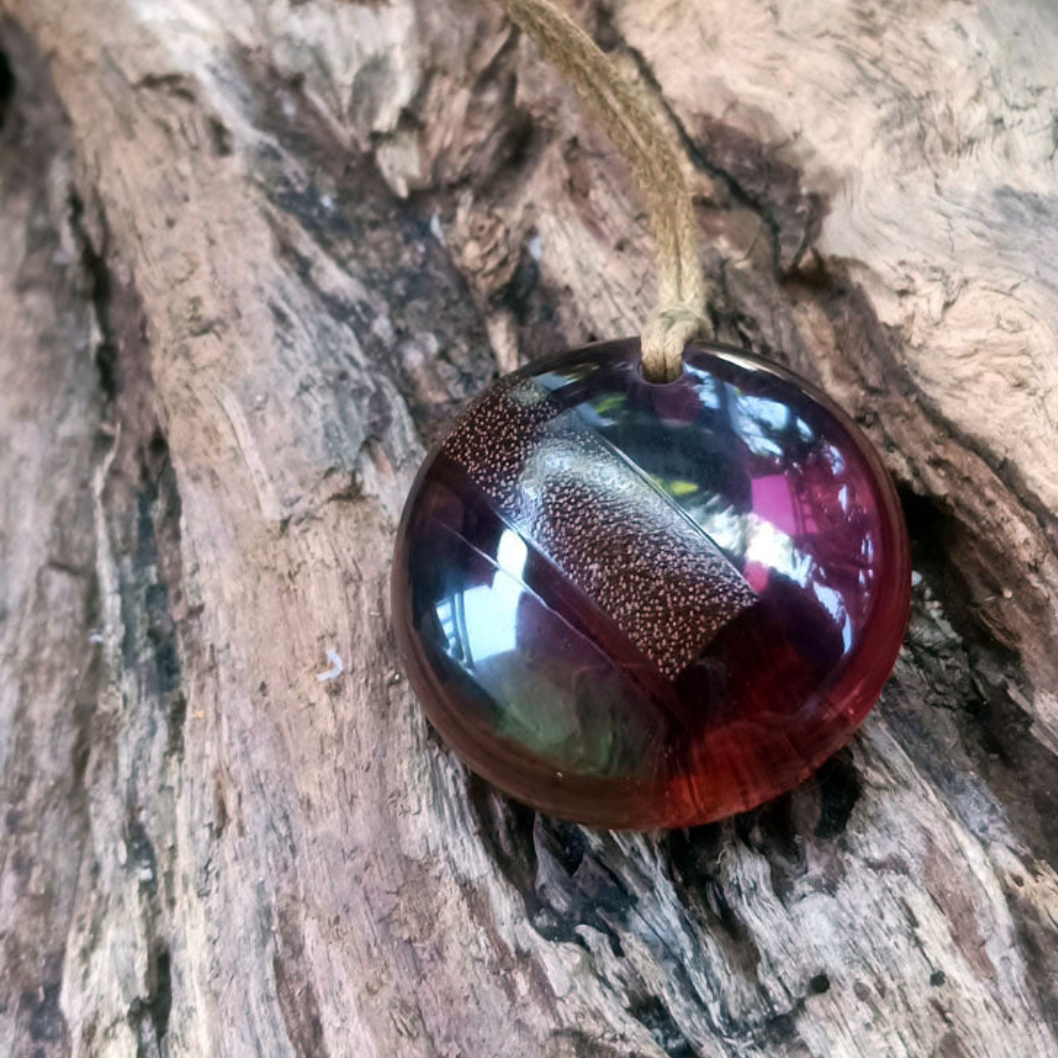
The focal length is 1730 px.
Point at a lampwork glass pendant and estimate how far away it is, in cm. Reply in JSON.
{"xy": [650, 586], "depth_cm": 11.5}
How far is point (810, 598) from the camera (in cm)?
11.6
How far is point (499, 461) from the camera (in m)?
0.121
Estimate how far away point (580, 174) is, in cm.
15.2
